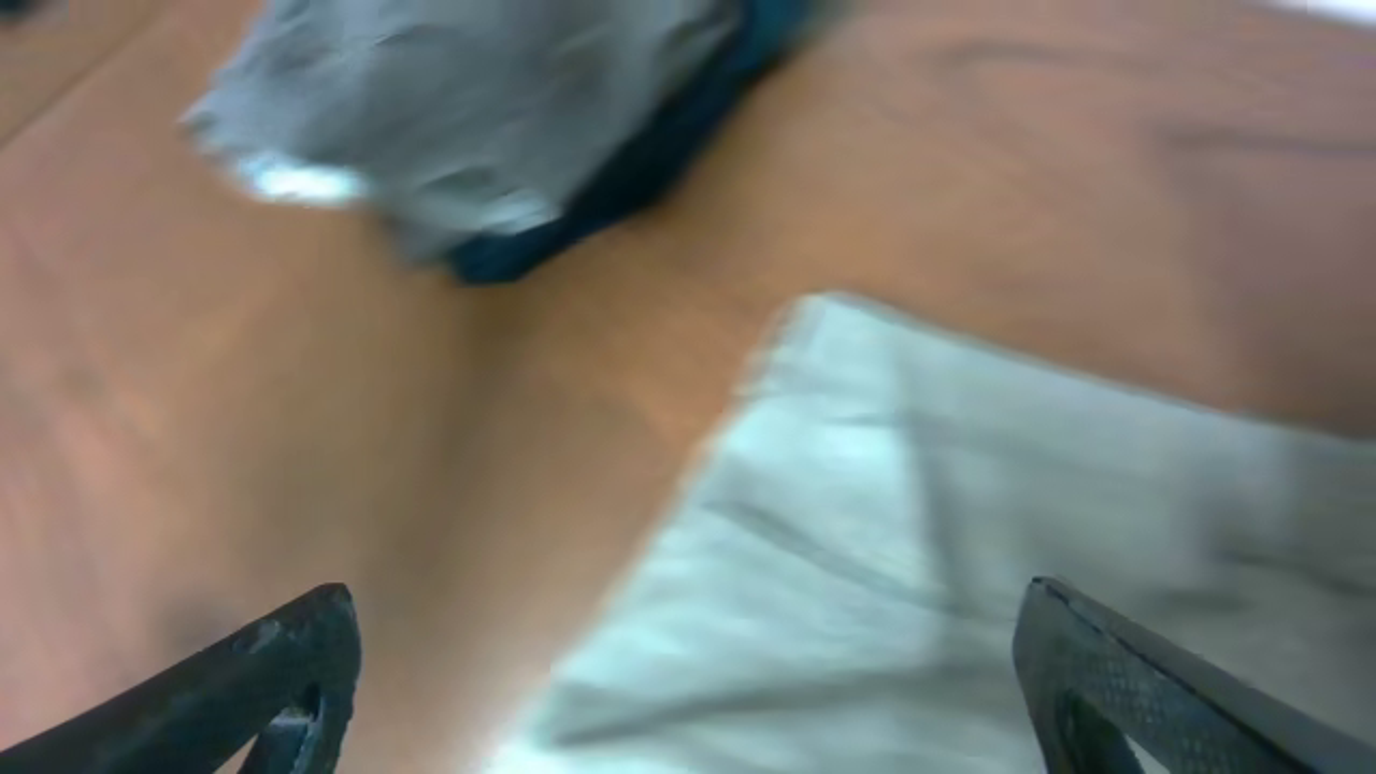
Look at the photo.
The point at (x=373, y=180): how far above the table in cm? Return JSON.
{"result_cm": 7.9}
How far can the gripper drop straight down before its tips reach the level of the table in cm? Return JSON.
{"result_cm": 18.7}
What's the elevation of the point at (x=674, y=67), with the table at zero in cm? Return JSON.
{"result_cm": 5.2}
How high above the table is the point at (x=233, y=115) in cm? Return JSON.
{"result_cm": 9.3}
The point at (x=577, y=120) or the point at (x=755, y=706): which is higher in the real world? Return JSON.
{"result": "point at (x=577, y=120)"}
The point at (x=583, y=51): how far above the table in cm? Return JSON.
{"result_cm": 7.3}
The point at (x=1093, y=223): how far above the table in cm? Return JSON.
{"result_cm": 0.0}
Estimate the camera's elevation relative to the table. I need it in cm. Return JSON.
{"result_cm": 28.4}
